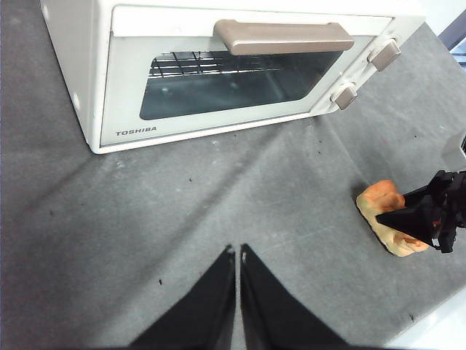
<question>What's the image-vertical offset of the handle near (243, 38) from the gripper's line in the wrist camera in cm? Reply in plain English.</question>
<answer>Shift 8.1 centimeters up to line up.</answer>
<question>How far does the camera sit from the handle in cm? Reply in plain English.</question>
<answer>Looks like 23.9 centimeters.</answer>
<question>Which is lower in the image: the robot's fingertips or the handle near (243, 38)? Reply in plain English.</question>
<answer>In the image, the robot's fingertips appear lower than the handle near (243, 38).</answer>
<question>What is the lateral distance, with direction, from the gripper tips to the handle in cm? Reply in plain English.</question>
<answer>Roughly 0.4 centimeters to the right.</answer>
